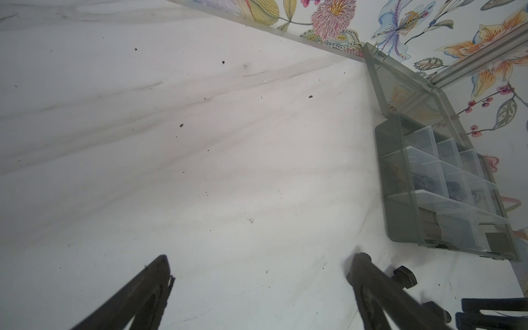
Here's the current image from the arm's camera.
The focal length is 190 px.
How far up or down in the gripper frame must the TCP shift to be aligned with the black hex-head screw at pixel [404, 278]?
155 mm down
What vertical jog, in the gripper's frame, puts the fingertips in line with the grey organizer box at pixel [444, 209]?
123 mm down
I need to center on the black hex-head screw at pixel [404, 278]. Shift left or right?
Right
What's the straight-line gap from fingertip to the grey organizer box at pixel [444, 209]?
383 mm
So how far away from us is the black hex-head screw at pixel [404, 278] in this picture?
246 mm
